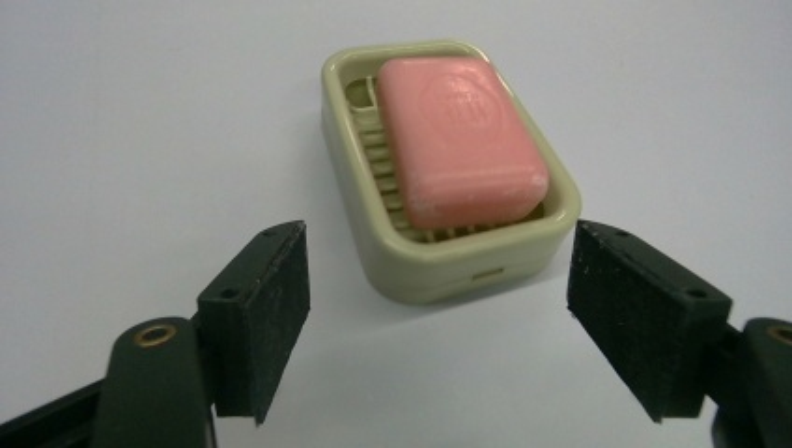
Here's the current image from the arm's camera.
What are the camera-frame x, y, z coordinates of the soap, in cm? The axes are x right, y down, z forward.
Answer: [2.2, -3.0, 14.6]
